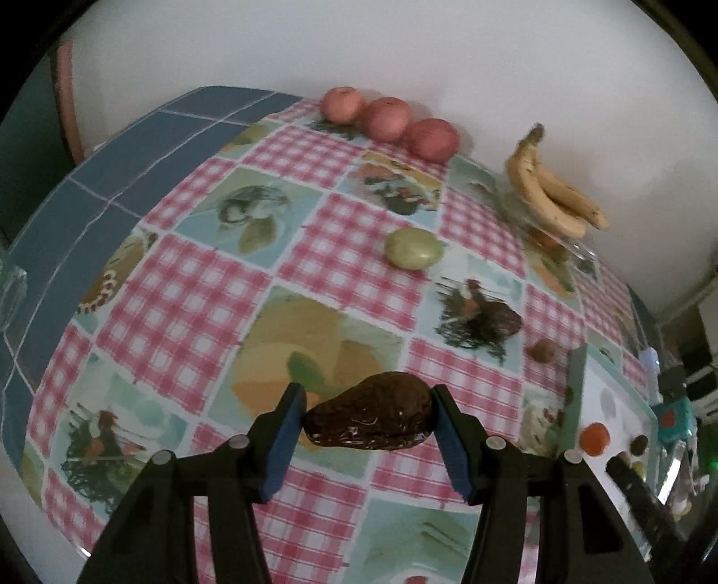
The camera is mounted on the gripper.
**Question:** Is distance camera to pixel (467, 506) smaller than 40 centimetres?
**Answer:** Yes

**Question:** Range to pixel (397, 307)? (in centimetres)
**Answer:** ~23.5 centimetres

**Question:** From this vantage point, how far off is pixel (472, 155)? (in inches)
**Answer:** ~16.3 inches

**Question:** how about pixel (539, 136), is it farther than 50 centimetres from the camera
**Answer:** No

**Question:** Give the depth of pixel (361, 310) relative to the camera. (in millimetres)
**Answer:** ~225 millimetres

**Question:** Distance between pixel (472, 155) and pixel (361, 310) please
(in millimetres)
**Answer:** ~400 millimetres

